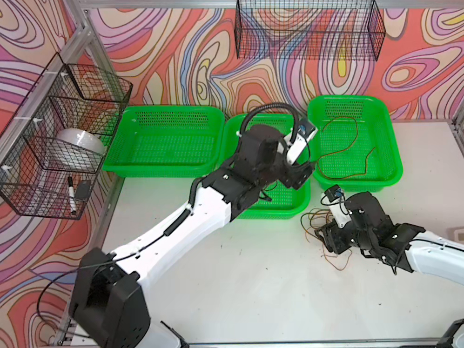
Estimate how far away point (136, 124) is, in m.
1.170
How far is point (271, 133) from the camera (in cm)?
60.6
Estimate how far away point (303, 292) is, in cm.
84.8
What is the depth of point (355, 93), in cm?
120.0
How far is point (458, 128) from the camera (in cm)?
129.4
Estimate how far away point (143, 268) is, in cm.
43.7
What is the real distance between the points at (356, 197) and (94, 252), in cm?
47.7
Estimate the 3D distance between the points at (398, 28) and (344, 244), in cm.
66.5
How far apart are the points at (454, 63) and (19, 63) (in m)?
1.199
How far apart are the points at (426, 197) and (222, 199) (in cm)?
73.4
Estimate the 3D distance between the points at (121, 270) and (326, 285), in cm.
57.0
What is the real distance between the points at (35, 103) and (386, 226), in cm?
79.2
